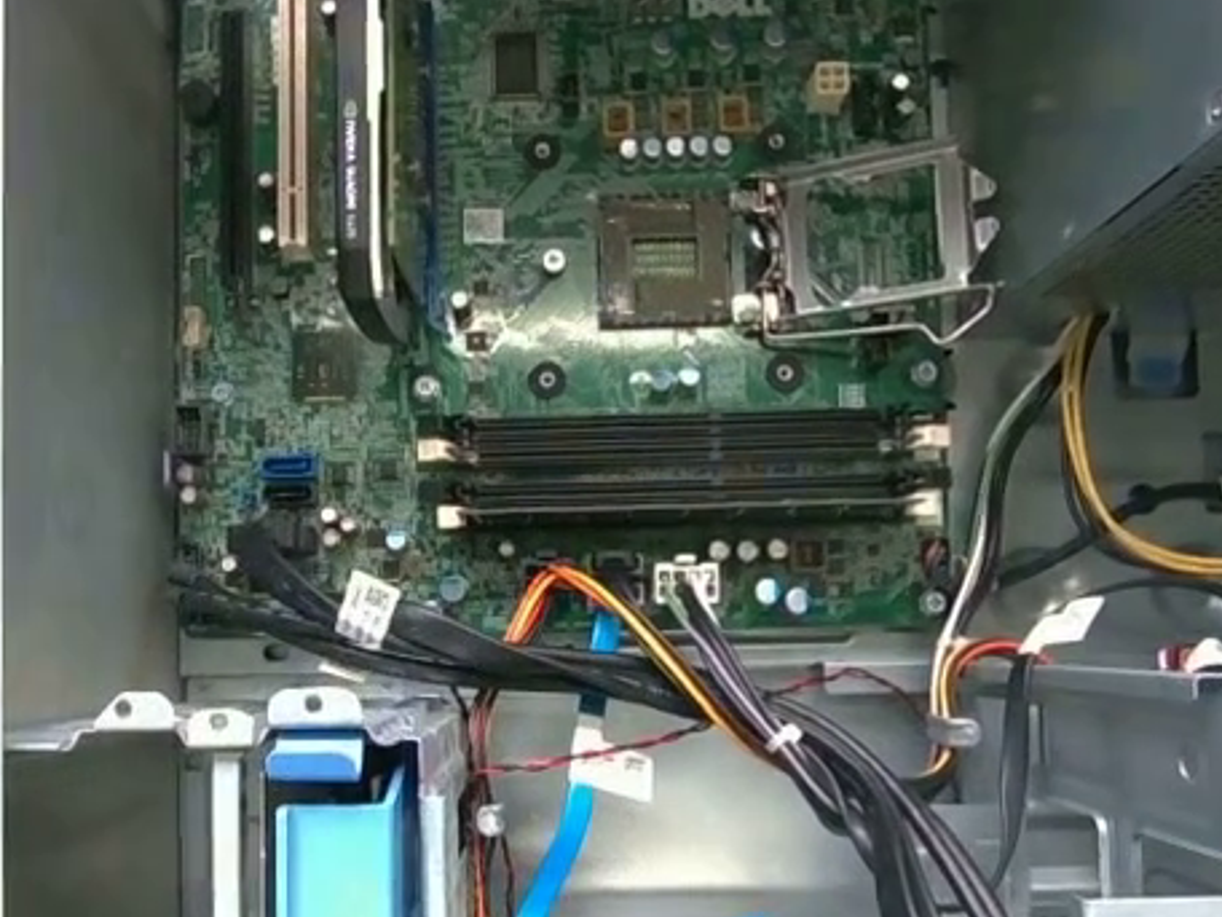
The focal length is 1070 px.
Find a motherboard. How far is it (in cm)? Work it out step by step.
Pixel: (580, 237)
Edges: (182, 277), (967, 285)
Size in the image = sqrt((967 - 182)**2 + (285 - 277)**2) = 785 px
True size ~ 24.3 cm
Depth = focal length * true size / size in the image = 1070 * 24.3 / 785 = 33.1 cm
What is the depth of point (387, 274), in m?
0.281
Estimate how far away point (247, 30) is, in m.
0.344
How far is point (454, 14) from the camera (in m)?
0.347
